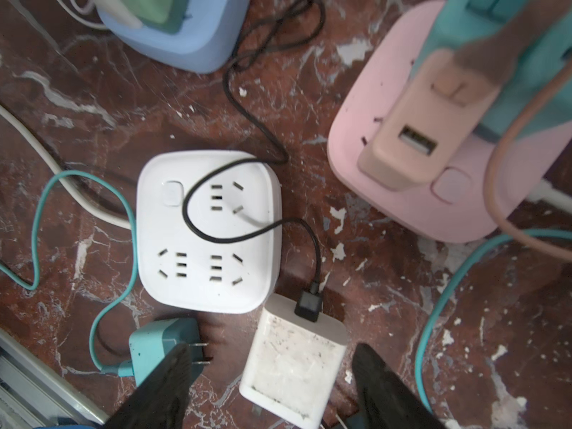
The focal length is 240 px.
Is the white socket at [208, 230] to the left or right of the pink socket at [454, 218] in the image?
left

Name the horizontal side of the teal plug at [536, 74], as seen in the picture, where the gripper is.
left

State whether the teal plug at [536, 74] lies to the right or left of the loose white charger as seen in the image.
right

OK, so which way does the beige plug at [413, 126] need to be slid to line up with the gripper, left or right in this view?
left

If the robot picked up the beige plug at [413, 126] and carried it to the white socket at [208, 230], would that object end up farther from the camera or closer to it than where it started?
farther

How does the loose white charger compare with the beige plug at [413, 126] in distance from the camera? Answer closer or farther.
farther

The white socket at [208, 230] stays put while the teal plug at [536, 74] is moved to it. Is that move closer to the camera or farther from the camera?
farther

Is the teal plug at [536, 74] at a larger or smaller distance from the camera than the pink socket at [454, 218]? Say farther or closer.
closer

